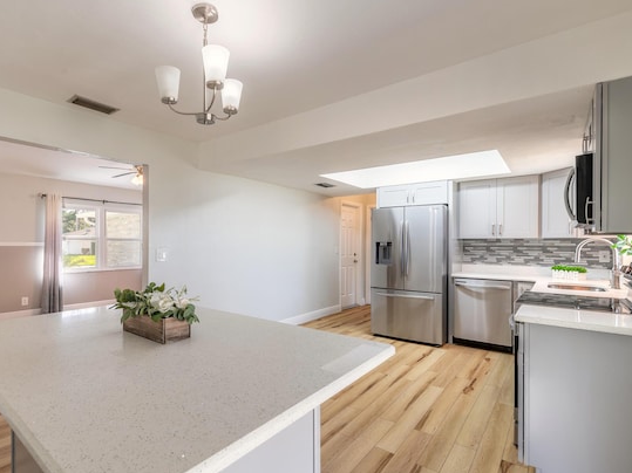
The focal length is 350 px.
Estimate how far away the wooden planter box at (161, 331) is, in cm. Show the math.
Edge pixels: (122, 327), (191, 332)
True span: about 26.3 cm
Apparent span = sqrt((191 - 122)^2 + (332 - 327)^2) = 69 px
Distance from the camera = focal length * true span / apparent span = 350 * 26.3 / 69 = 133.4 cm
